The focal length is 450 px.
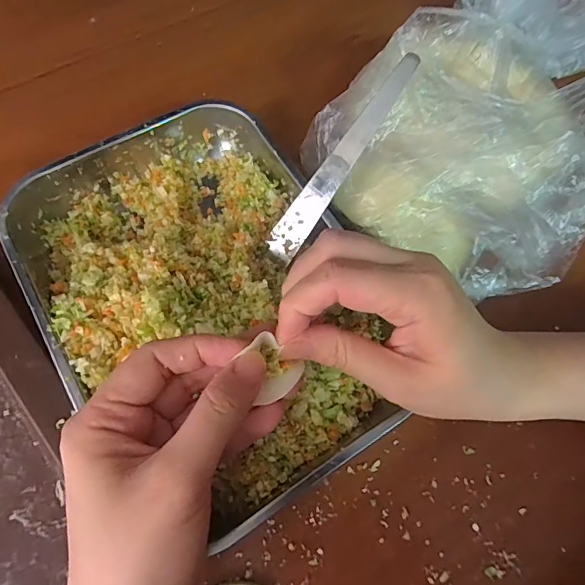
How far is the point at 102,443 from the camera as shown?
18.3cm

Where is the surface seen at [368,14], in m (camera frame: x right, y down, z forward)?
(0.071, -0.259, 0.407)

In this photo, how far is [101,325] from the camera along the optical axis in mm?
258

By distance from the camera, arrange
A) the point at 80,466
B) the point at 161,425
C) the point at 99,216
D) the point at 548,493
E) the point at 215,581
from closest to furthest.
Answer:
the point at 80,466 < the point at 161,425 < the point at 215,581 < the point at 548,493 < the point at 99,216

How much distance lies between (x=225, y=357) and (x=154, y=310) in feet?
0.20

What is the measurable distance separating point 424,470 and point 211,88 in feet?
1.16

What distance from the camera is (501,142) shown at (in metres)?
0.28

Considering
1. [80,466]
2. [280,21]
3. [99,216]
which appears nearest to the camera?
[80,466]

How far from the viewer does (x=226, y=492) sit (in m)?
0.25

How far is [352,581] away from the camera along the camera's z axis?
258 millimetres

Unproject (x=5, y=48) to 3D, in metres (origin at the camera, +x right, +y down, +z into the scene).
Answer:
(-0.469, -0.398, 0.708)

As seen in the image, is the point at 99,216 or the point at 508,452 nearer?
the point at 508,452

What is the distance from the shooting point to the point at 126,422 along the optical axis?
192 mm

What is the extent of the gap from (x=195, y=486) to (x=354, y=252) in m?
0.12

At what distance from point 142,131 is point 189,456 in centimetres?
23.1

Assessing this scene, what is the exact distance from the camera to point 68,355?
0.25 meters

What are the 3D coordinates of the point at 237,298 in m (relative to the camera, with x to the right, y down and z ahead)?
(-0.033, 0.003, 0.269)

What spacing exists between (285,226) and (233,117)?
9.7cm

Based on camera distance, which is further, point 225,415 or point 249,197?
point 249,197

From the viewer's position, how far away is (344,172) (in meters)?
0.28

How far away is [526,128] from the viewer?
27.6cm

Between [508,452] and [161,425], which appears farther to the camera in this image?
[508,452]

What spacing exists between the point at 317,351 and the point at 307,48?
0.32 meters
